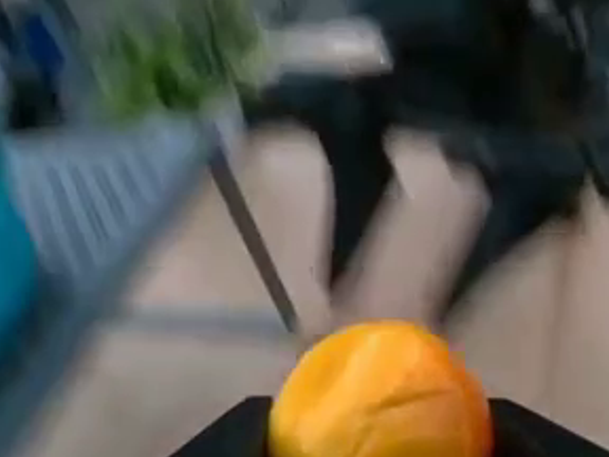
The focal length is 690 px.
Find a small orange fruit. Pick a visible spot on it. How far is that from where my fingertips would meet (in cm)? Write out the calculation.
Where the fingertips would meet: at (382, 435), depth: about 11.0 cm
Small orange fruit: at (381, 432), depth: about 8.8 cm
Ahead = object depth - fingertip depth = 8.8 - 11.0 = -2.2 cm
Right of the fingertips: about -0.2 cm
Down from the fingertips: about -0.4 cm
Distance = sqrt(ahead^2 + right^2 + down^2) = sqrt((-2.2)^2 + (-0.2)^2 + (-0.4)^2) = 2.2 cm
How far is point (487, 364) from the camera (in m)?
0.39
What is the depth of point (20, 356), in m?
0.26
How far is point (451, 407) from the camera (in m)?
0.09
